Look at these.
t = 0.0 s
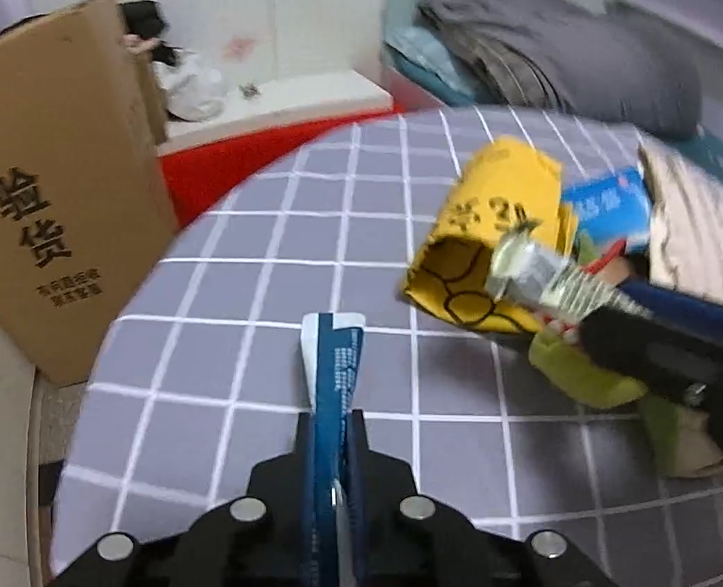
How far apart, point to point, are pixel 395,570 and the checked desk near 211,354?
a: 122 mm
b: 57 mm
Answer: a: 122 mm
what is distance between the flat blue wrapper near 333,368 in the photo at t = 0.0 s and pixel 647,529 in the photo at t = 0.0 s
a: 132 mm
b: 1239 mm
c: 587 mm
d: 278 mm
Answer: a: 132 mm
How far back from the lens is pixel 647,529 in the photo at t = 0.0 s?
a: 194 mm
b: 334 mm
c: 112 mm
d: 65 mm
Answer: c: 112 mm
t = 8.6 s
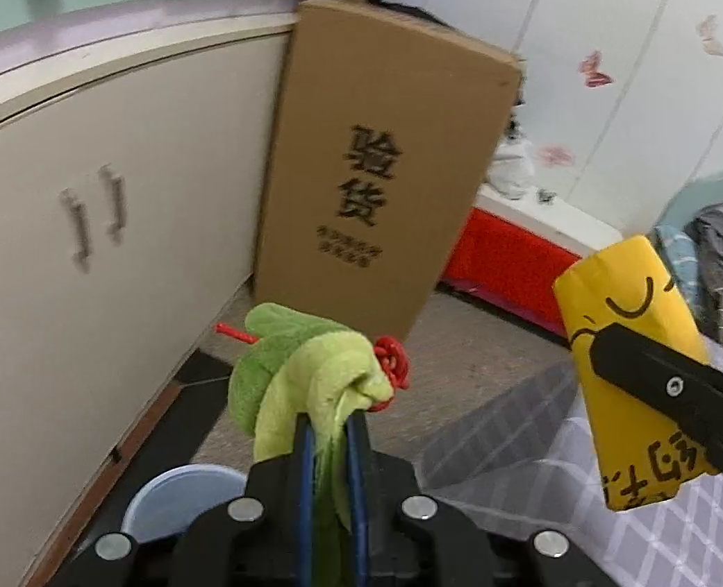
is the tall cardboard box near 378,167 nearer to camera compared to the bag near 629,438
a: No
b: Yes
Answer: a: No
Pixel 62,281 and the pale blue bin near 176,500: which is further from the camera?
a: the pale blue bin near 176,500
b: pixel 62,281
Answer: a: the pale blue bin near 176,500
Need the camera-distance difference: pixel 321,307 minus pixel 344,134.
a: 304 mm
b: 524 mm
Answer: a: 304 mm
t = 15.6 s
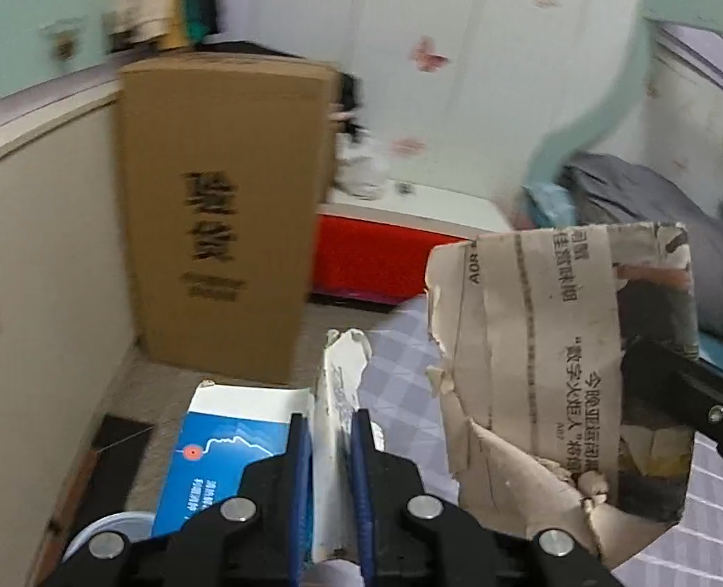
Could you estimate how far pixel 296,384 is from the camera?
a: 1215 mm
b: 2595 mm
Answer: a: 1215 mm
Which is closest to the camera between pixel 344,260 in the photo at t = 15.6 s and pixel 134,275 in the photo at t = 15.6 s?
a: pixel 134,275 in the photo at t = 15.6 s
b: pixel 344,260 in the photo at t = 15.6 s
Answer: a: pixel 134,275 in the photo at t = 15.6 s
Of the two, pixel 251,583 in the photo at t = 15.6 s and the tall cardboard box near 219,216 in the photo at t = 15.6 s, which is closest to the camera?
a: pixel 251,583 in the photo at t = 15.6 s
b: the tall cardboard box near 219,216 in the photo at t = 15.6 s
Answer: a: pixel 251,583 in the photo at t = 15.6 s
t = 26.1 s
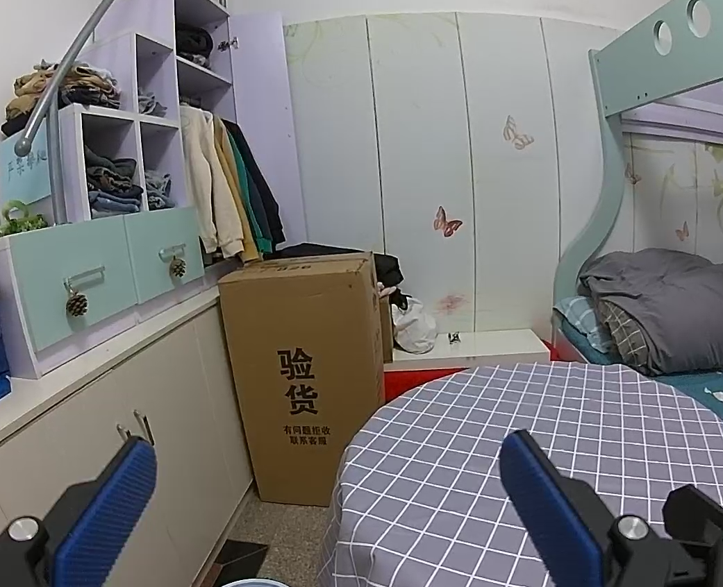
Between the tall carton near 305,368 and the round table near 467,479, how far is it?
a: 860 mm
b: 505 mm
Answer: a: 860 mm
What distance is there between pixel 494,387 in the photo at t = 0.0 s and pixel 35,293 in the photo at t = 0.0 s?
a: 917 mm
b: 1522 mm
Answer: a: 917 mm
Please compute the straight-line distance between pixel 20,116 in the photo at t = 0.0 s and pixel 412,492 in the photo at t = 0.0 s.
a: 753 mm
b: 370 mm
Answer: a: 753 mm
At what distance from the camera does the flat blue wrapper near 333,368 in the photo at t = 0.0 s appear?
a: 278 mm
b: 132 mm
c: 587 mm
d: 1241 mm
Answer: b: 132 mm
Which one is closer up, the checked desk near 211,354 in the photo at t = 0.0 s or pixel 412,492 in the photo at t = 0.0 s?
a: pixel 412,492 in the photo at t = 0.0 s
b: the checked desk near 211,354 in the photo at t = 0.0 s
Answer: a: pixel 412,492 in the photo at t = 0.0 s
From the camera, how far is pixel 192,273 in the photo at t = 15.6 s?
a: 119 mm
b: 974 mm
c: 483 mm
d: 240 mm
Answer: b: 974 mm
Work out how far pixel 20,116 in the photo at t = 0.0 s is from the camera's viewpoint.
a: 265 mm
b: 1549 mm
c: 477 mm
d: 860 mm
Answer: c: 477 mm
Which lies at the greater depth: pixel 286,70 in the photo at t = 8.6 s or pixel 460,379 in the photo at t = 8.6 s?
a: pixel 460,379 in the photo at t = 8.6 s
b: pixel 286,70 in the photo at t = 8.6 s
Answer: a: pixel 460,379 in the photo at t = 8.6 s
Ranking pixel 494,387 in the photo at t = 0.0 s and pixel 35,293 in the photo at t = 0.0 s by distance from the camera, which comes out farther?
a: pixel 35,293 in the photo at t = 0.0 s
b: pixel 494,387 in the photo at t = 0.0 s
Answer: a: pixel 35,293 in the photo at t = 0.0 s
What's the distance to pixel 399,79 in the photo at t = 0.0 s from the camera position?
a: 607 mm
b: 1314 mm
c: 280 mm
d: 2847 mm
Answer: b: 1314 mm
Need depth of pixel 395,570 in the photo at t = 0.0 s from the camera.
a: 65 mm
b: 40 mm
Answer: a: 65 mm
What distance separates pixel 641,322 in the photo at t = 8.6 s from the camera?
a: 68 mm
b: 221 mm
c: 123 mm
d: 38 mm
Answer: c: 123 mm
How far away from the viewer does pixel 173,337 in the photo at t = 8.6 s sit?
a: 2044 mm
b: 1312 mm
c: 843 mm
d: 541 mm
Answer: c: 843 mm
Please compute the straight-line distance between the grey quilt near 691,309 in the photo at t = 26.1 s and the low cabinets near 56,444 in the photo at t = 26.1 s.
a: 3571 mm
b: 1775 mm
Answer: b: 1775 mm
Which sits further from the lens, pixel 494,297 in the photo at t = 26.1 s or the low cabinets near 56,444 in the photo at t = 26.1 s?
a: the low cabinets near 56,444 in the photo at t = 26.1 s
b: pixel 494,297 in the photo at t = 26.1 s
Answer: b: pixel 494,297 in the photo at t = 26.1 s
